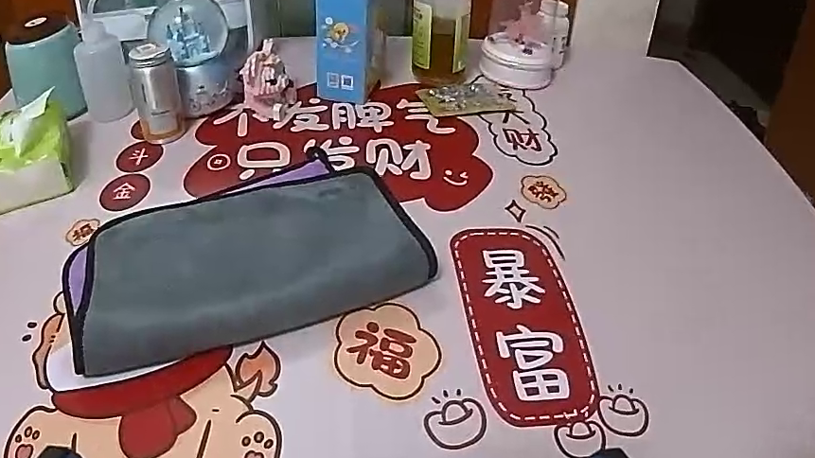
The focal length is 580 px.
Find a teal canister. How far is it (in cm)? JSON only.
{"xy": [44, 64], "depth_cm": 64.4}
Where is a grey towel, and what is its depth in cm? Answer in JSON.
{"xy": [237, 273], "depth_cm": 48.8}
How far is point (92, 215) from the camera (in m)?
0.571
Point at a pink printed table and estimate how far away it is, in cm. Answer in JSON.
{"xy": [757, 291], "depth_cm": 47.6}
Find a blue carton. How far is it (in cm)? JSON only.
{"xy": [347, 41], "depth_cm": 65.0}
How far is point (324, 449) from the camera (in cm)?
38.8
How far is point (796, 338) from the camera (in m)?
0.432
